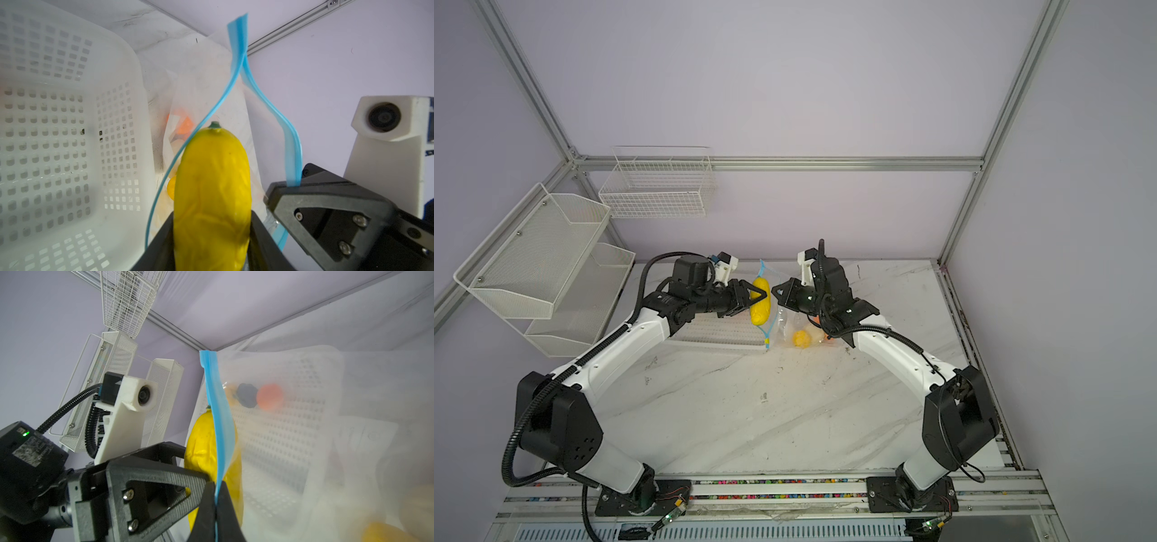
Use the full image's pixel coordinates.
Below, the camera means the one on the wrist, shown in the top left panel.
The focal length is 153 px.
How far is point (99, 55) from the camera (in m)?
0.20
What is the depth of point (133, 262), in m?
0.17
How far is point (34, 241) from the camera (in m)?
0.19
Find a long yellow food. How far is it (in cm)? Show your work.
Pixel: (212, 175)
Opposite edges: (172, 199), (251, 195)
Apparent size = sqrt((251 - 172)^2 + (199 - 195)^2) = 79 px
Physical size ≈ 3.9 cm
Depth = focal length * physical size / apparent size = 153 * 3.9 / 79 = 7.6 cm
